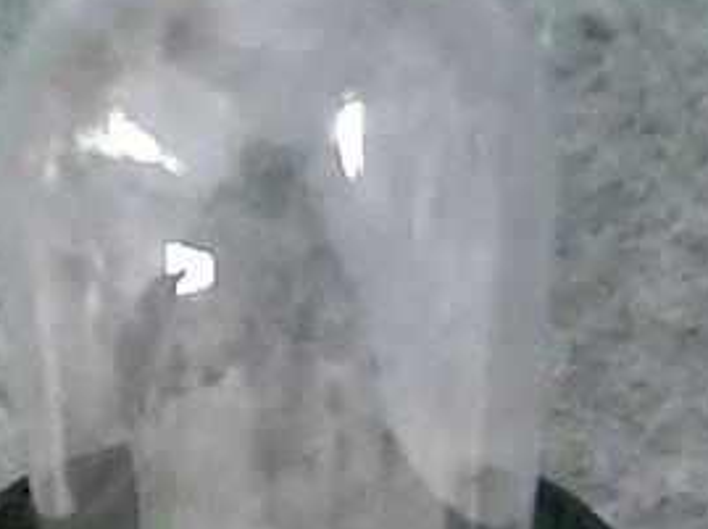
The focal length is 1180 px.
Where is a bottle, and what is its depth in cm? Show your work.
Location: (275, 132)
Opposite edges: (9, 302), (546, 302)
Size in the image = 546 - 9 = 537 px
True size ≈ 5.1 cm
Depth = focal length × true size / size in the image = 1180 × 5.1 / 537 = 11.2 cm
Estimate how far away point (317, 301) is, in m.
0.109
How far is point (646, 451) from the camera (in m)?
0.124
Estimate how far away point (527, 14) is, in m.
0.104
